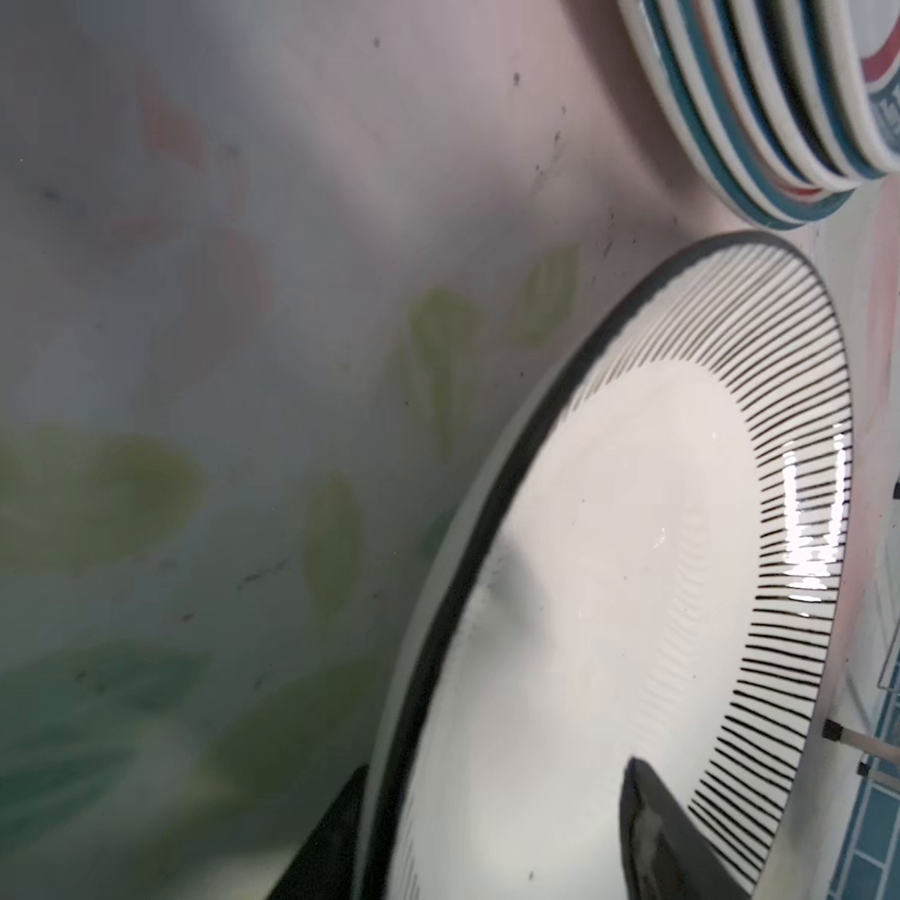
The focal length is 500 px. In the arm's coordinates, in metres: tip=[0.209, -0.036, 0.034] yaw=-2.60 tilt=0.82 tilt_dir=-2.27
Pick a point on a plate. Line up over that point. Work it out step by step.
Plate: pixel (621, 623)
Going straight down, the gripper lands at: (445, 722)
Offset right in the image ≈ 0.063 m
Offset up in the image ≈ 0.000 m
Image right, in the arm's axes = (cos(yaw), sin(yaw)) = (cos(-2.60), sin(-2.60)) = (-0.857, -0.516)
Image up, in the arm's axes = (-sin(yaw), cos(yaw)) = (0.516, -0.857)
Move = offset right × image right + offset up × image up = 0.063 × (-0.857, -0.516) + 0.000 × (0.516, -0.857) = (-0.054, -0.033) m
New position = tip + move = (0.209, -0.036) + (-0.054, -0.033) = (0.155, -0.069) m
Length of the move = √((-0.054)² + (-0.033)²) = 0.063 m
Lined up to begin with (within 0.02 m)? 0.063 ≥ 0.02, so no
